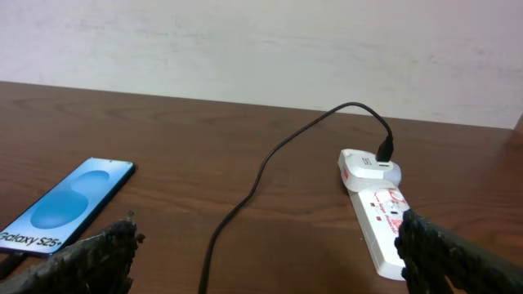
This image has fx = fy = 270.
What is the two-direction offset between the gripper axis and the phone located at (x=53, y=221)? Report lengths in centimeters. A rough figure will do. Move 22 centimeters left and 12 centimeters down.
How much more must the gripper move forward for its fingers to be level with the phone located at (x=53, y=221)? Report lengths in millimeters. 150 millimeters in the pointing direction.
